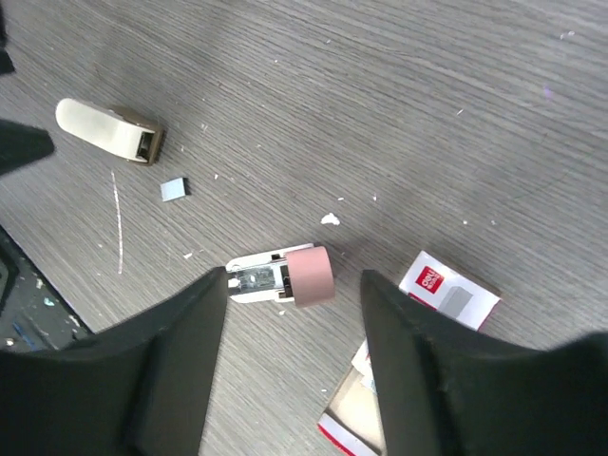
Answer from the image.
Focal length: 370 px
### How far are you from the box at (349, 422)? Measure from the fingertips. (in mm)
105 millimeters.

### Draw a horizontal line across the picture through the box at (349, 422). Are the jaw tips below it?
No.

